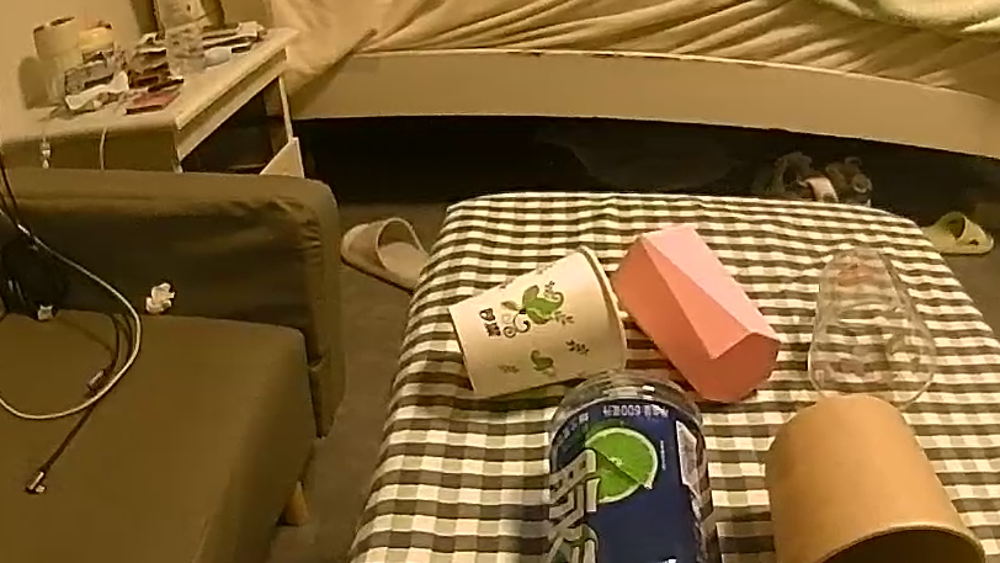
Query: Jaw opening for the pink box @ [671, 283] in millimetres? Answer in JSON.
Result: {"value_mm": 55}
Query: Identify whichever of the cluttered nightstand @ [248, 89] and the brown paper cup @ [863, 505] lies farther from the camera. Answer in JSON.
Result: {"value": "cluttered nightstand"}
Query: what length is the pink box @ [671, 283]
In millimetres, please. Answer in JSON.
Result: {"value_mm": 106}
